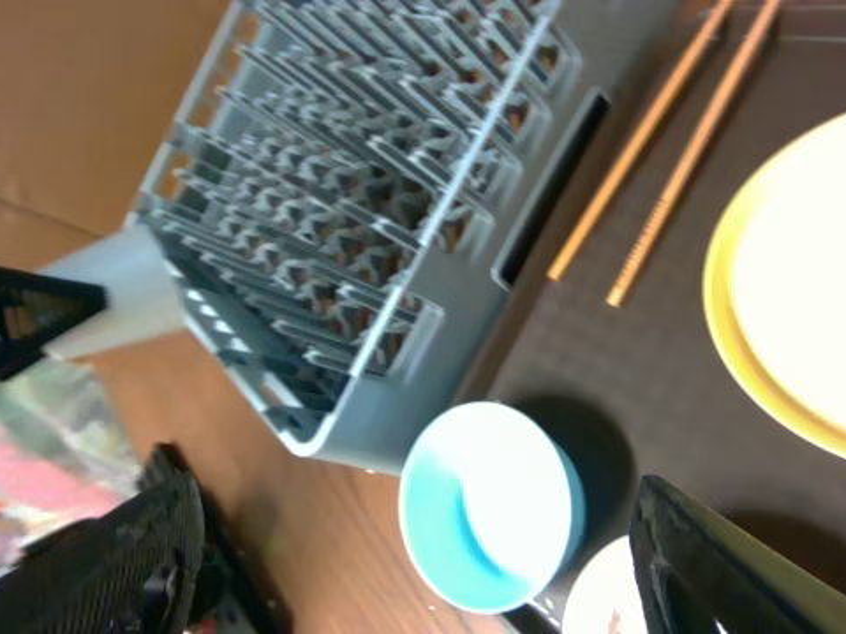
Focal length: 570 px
In the left-right direction, how far is the bowl seen at column 490, row 490 from the fingers? Roughly is fine.
right by 53 millimetres

Does the thin wooden chopstick seen at column 744, row 55 appear on the right-hand side relative to the gripper? Return a boolean.
true

How far must the arm move sideways so the gripper is aligned with the plate seen at column 843, row 263? Roughly is fine.
right by 221 millimetres

Distance from the jaw tips to the plate seen at column 843, row 263 along the approach axis? Roughly is fine.
204 millimetres

How far should I advance the hand so its fingertips are level with the bowl seen at column 490, row 490? Roughly is fine.
228 millimetres

